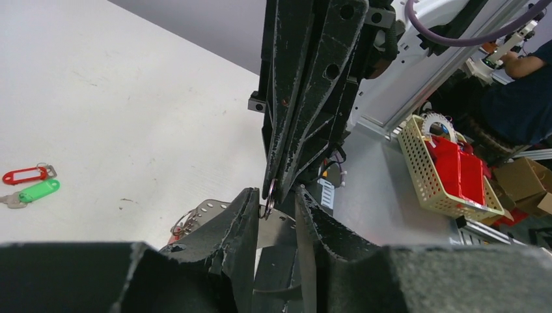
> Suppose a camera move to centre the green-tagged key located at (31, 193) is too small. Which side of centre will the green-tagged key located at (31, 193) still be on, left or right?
left
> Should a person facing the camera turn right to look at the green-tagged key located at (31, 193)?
yes
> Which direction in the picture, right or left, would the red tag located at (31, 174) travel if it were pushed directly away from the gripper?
left
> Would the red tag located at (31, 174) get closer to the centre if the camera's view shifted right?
no
